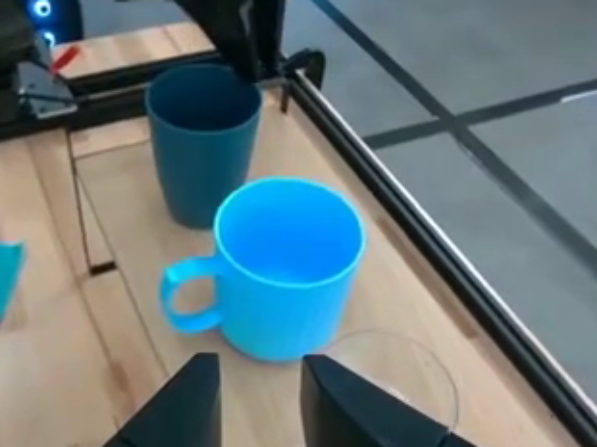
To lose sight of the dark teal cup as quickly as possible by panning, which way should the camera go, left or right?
Right
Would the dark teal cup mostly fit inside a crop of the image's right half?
No
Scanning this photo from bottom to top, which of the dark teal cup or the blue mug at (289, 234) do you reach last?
The dark teal cup
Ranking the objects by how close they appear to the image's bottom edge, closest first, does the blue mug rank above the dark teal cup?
Yes
